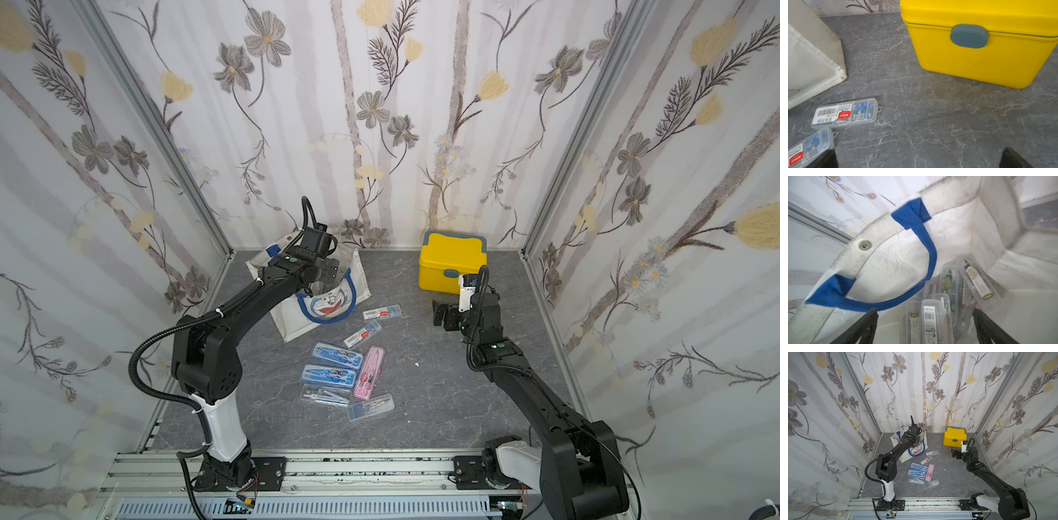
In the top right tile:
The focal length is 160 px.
Prompt: Please determine whether the closed yellow box at [986, 22] is closer to the camera than the point at [802, 102].
A: No B: Yes
Response: B

Prompt: distance from camera to the point at [815, 76]?
A: 21.9 cm B: 32.9 cm C: 14.7 cm
Response: B

Prompt: What's the distance from my viewpoint to the point at [826, 51]?
A: 32.4 cm B: 23.0 cm
Response: A

Prompt: Tell me the distance between the camera and the point at [1054, 152].
A: 49.3 cm B: 24.1 cm
Response: B

Prompt: I'd like the distance from the camera to the point at [1020, 67].
A: 50.7 cm B: 106.1 cm C: 24.3 cm D: 221.9 cm
Response: C

Prompt: Estimate the distance from the camera to the point at [903, 45].
A: 39.6 cm B: 28.1 cm
Response: A

